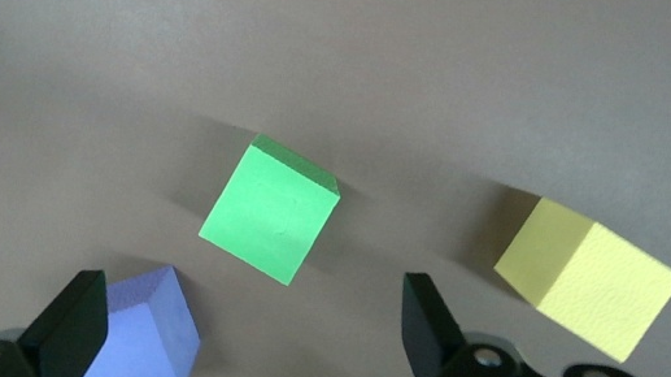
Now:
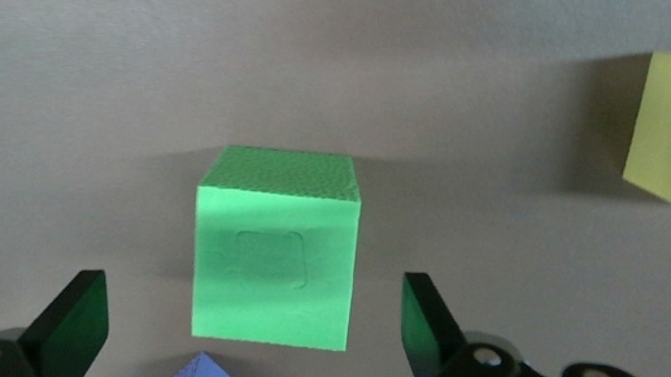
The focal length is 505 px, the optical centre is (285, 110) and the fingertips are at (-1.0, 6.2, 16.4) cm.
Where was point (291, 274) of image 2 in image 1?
[277, 224]
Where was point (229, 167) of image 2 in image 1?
[264, 144]
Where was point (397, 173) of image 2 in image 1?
[359, 201]
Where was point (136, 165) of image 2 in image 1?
[195, 119]
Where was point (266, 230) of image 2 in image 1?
[276, 189]
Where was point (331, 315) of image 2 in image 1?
[289, 259]
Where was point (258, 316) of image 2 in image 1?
[246, 241]
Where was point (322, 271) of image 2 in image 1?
[297, 230]
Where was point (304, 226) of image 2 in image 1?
[299, 198]
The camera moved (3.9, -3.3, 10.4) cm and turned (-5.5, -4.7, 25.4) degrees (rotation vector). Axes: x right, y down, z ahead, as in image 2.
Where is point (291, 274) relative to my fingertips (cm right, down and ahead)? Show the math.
In image 1: (277, 224)
Lens distortion: small
With the camera's turn undone = (277, 224) rotated by (5.5, 4.7, -25.4) degrees = (356, 160)
Shift in y = 160 - 274 = -114 px
Pixels from centre = 160 - 110 = 50 px
Depth = (focal length * move down - pixels from centre * move ahead) / shift = (505 * (-3.3) - 50 * 10.4) / (-114) = (-1666.5 - 520) / (-114) = -2186.5 / (-114) = 19.2 cm
Right of the camera = (x - centre x) * depth / focal length = (291 - 285) * 19.2 / 505 = 0.2 cm
Down from the camera = (y - centre y) * depth / focal length = (274 - 110) * 19.2 / 505 = 6.2 cm
Offset = (right, down, depth) - fingertips = (0.2, 6.2, 19.2) - (-1.0, 6.2, 16.4) = (1.2, 0.0, 2.8) cm
Is that point where the fingertips would close? no
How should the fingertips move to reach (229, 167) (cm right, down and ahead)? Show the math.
In image 1: (264, 144)
Lens distortion: small
With the camera's turn undone = (264, 144) rotated by (5.5, 4.7, -25.4) degrees = (310, 94)
Shift in x = 310 - 229 = 81 px
Pixels from centre = 310 - 285 = 25 px
Depth = (focal length * move right - pixels from centre * move ahead) / shift = (505 * 3.9 - 25 * 10.4) / 81 = (1969.5 - 260) / 81 = 1709.5 / 81 = 21.1 cm
Right of the camera = (x - centre x) * depth / focal length = (229 - 285) * 21.1 / 505 = -2.3 cm
Down from the camera = (y - centre y) * depth / focal length = (167 - 110) * 21.1 / 505 = 2.4 cm
Offset = (right, down, depth) - fingertips = (-2.3, 2.4, 21.1) - (-1.0, 6.2, 16.4) = (-1.3, -3.8, 4.7) cm
Is that point where the fingertips would close? no
